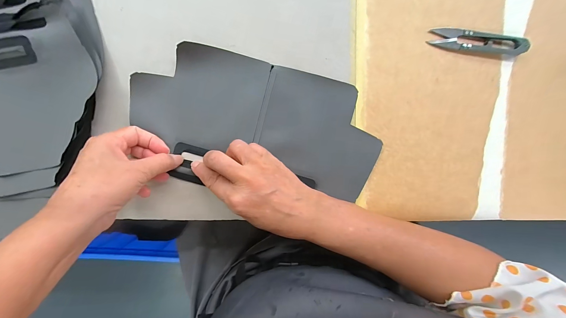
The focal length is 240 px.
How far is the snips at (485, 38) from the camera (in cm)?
27.1
